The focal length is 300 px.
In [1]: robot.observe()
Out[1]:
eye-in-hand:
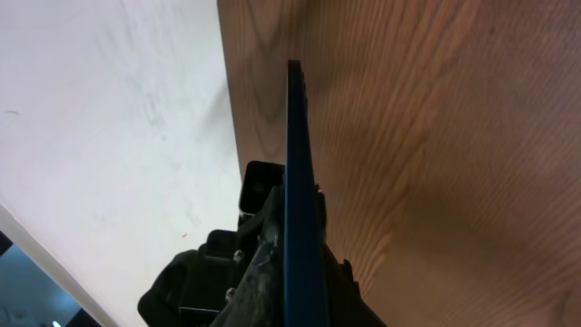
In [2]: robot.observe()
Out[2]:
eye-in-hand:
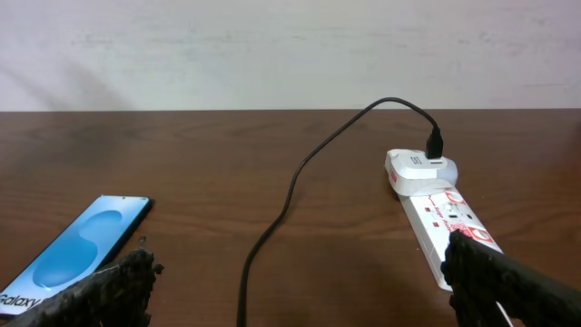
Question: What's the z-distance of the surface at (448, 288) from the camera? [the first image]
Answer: It's about 16.6 inches away.

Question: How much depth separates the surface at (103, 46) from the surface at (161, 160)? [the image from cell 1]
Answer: Estimated 5.4 inches.

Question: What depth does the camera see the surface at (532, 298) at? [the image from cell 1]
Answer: 13.5 inches.

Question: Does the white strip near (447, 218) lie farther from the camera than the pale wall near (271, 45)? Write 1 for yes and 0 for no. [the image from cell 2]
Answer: 0

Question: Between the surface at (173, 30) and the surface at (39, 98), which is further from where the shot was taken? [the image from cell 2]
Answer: The surface at (39, 98), by depth.

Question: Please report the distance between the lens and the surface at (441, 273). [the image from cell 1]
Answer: That's 16.5 inches.

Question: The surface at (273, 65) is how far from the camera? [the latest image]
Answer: Around 22.1 inches.

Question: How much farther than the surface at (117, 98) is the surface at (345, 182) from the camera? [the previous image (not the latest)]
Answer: by 2.4 inches

